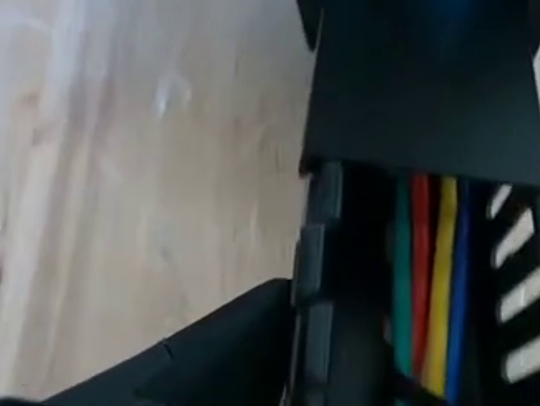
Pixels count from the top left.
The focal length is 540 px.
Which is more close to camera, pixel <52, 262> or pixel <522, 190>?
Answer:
Pixel <522, 190>.
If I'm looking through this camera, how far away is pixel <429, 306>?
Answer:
4.1 inches.
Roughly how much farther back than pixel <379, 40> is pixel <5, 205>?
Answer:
1.0 inches.
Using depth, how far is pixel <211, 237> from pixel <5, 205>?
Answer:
1.9 inches.
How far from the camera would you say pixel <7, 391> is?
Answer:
4.7 inches.
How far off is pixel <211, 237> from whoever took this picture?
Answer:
5.5 inches.
